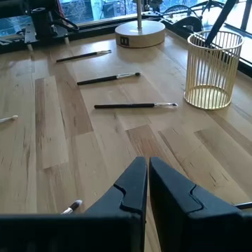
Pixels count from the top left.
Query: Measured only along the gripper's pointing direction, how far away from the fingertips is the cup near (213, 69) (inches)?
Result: 9.9 inches
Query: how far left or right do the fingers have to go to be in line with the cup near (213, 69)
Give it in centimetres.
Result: 11.8 centimetres to the right
